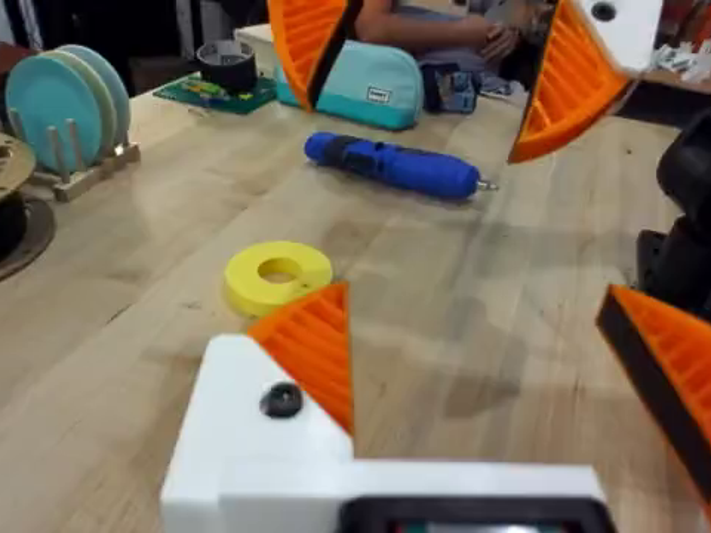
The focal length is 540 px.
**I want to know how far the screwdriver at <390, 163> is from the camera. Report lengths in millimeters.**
Approx. 604 millimeters

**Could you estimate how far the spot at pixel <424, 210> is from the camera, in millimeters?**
Approx. 581 millimeters

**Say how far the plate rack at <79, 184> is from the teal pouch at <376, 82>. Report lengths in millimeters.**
Approx. 409 millimeters

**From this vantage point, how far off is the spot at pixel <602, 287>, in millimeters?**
Approx. 489 millimeters

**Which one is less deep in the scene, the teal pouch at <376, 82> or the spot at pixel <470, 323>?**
The spot at pixel <470, 323>

